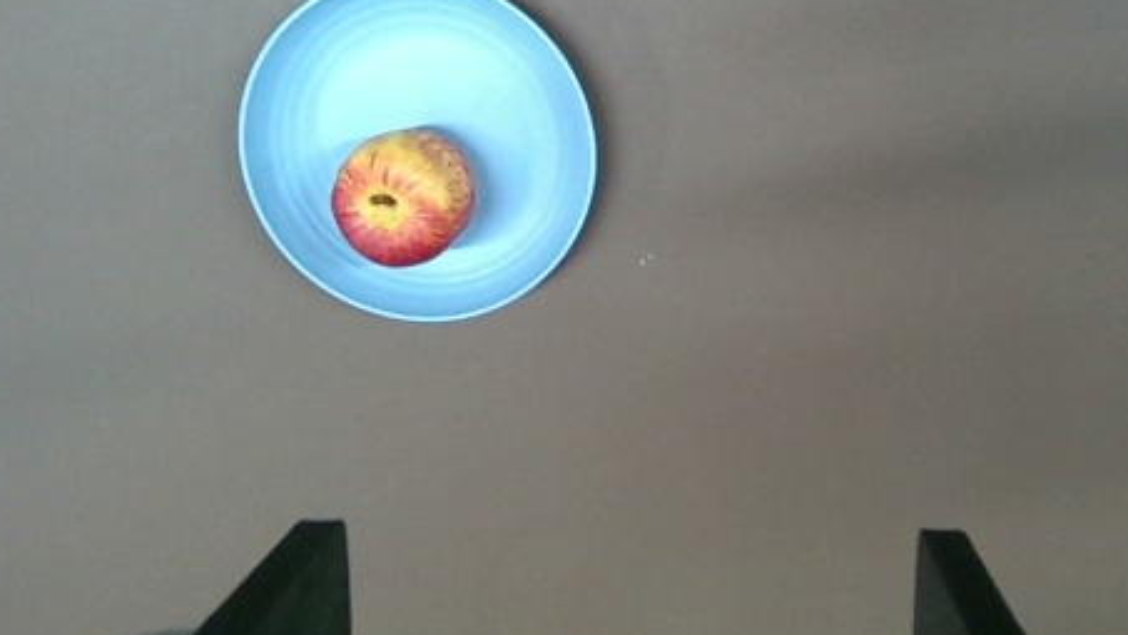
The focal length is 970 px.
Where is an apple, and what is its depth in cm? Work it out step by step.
Pixel: (402, 190)
Endpoints: (353, 246), (453, 146)
Span in the image = sqrt((453 - 353)^2 + (246 - 146)^2) = 141 px
True span: about 7.5 cm
Depth = focal length * true span / span in the image = 970 * 7.5 / 141 = 51.6 cm
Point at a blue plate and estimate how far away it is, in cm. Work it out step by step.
Pixel: (392, 48)
Endpoints: (240, 146), (596, 146)
Span in the image = 596 - 240 = 356 px
True span: about 20.2 cm
Depth = focal length * true span / span in the image = 970 * 20.2 / 356 = 55.0 cm
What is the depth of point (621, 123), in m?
0.564
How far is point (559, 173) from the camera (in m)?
0.560
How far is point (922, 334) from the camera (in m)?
0.603
